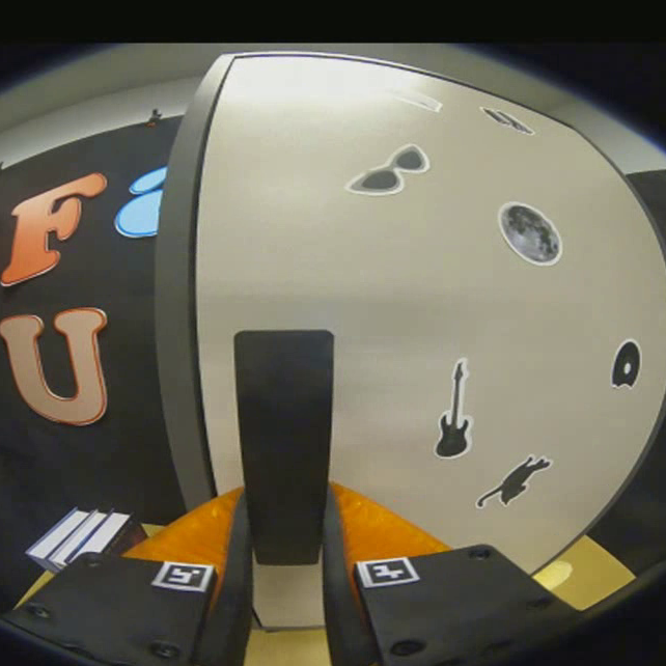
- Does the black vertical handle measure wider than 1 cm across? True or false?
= True
